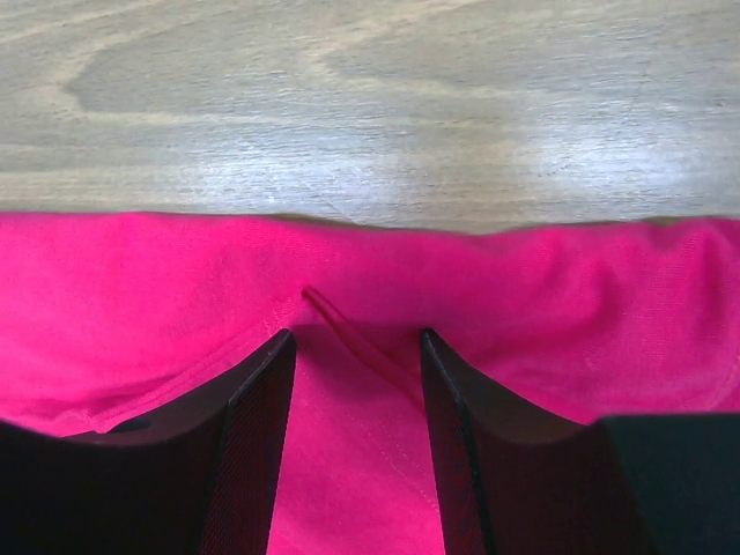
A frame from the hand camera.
Taken left-right from the claw, the pink cloth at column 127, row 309 is located 9.2 centimeters to the left.
The remaining forward travel before the fingers are even with the pink cloth is 2.7 centimeters.
